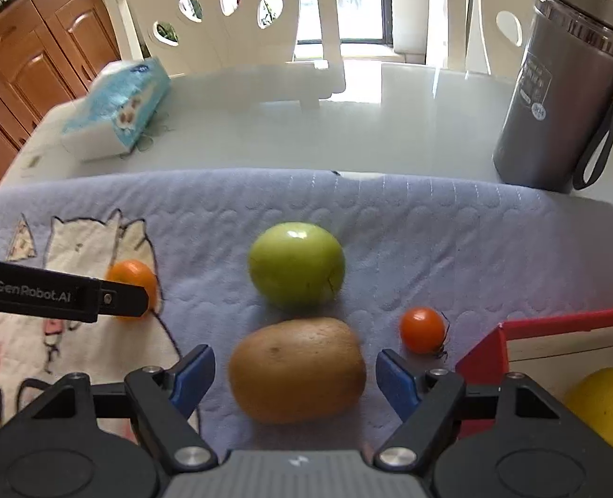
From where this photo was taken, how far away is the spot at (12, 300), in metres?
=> 0.096 meters
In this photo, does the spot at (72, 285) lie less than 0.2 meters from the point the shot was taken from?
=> Yep
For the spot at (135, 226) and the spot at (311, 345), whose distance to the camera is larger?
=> The spot at (135, 226)
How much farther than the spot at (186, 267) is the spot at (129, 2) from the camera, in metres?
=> 0.182 meters
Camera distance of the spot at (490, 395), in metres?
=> 0.078 meters
